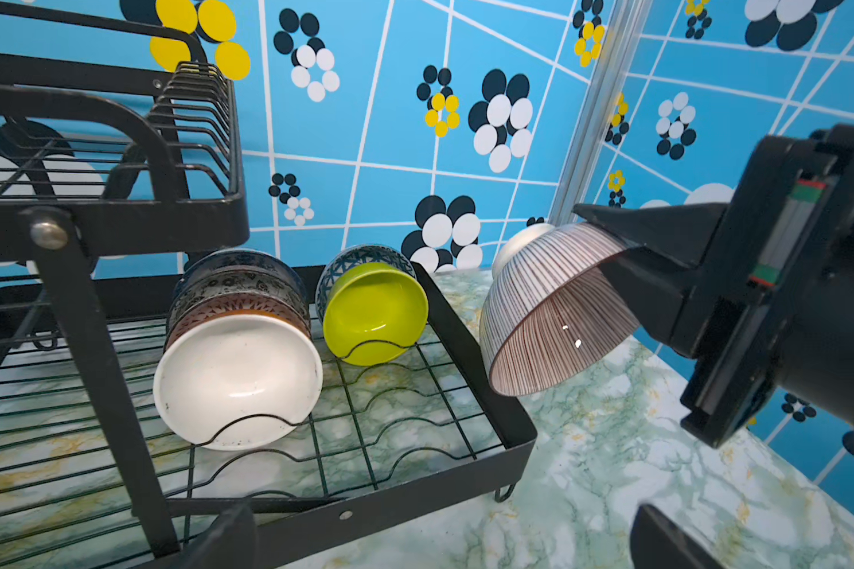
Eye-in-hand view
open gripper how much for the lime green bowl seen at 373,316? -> About 10.7 centimeters.
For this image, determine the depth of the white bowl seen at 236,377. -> About 34.0 centimeters.
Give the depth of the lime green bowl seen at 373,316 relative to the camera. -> About 44.4 centimeters.
